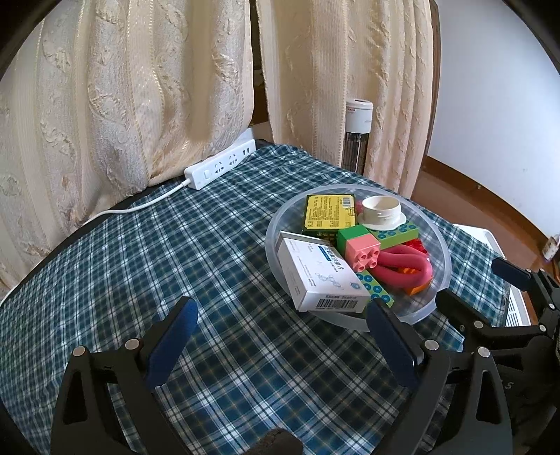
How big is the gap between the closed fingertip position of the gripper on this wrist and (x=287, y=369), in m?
0.088

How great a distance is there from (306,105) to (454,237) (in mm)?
471

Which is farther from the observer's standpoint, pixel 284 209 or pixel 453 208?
pixel 453 208

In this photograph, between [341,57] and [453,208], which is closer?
[341,57]

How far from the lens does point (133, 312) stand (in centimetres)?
20.5

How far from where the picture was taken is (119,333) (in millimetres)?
183

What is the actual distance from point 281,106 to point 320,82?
132 mm

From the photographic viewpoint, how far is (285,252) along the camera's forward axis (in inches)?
7.92

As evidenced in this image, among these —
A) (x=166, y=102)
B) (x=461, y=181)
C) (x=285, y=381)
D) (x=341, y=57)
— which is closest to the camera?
(x=285, y=381)

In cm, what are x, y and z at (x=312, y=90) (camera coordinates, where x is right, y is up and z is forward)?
(8.0, 37.6, 45.5)

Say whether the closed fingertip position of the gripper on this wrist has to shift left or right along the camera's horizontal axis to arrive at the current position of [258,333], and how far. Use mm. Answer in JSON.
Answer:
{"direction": "left", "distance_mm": 21}

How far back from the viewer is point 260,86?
45.6cm

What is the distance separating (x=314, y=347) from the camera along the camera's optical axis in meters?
0.177

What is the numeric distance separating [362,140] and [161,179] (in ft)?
1.923

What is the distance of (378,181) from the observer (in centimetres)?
111.2

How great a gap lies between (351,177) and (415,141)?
107.6cm

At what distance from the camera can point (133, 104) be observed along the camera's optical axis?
10.20 inches

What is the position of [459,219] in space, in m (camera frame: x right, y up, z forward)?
(1.544, 0.151, 1.379)

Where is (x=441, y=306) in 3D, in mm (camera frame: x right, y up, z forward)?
(117, -50, 120)

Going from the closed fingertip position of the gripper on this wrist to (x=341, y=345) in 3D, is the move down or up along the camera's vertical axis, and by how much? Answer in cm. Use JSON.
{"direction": "down", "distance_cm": 6.6}

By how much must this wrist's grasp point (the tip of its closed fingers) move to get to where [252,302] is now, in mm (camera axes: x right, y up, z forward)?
(-30, -34, 86)

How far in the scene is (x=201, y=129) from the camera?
14.36 inches

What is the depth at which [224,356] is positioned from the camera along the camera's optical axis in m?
0.175

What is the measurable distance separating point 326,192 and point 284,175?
12.8cm

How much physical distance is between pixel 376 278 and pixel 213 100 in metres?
0.378

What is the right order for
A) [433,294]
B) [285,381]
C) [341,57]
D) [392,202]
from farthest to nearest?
1. [341,57]
2. [392,202]
3. [433,294]
4. [285,381]

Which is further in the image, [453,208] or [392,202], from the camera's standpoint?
[453,208]
